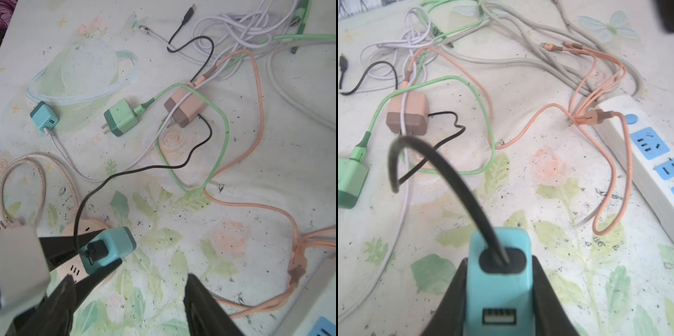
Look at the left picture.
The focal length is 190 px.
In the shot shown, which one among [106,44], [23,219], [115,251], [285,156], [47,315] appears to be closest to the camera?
[47,315]

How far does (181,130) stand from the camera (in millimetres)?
304

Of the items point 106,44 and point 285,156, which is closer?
point 285,156

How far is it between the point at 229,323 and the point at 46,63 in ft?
1.72

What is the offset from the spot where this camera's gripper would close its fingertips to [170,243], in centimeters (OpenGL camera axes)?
(2.2, -4.7, -18.2)

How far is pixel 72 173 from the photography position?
12.76 inches

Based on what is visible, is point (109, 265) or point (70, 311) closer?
point (70, 311)

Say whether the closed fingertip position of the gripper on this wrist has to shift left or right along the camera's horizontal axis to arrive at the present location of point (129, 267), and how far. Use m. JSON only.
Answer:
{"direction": "left", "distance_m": 0.038}

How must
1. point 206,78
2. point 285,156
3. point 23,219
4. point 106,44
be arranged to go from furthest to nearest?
point 106,44 > point 23,219 > point 206,78 > point 285,156

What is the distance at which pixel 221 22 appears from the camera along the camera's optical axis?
0.33 metres

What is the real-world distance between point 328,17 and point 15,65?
0.59 m

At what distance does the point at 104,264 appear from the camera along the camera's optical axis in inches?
6.18

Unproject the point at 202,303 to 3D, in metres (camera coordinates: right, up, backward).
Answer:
(0.013, -0.049, -0.074)

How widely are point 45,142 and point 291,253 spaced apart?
431mm

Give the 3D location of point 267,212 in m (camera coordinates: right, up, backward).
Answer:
(0.120, -0.053, -0.263)

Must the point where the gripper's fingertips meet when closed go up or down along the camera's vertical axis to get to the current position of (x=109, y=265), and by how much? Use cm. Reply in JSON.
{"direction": "down", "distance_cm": 2.8}

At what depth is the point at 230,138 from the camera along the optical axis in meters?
0.29

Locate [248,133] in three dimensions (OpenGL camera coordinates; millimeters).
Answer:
(105, 43, -287)

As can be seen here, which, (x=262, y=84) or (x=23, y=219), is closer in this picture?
(x=262, y=84)

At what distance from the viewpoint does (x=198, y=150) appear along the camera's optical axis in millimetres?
293

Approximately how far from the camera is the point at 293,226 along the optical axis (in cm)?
25.3

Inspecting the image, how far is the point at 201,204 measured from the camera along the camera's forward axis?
0.906 ft

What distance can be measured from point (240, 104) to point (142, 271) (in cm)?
26.5

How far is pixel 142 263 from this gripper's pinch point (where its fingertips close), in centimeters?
19.9

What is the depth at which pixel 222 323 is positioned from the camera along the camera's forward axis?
2.57 inches

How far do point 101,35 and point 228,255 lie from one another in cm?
43.6

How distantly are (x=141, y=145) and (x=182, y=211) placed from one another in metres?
0.12
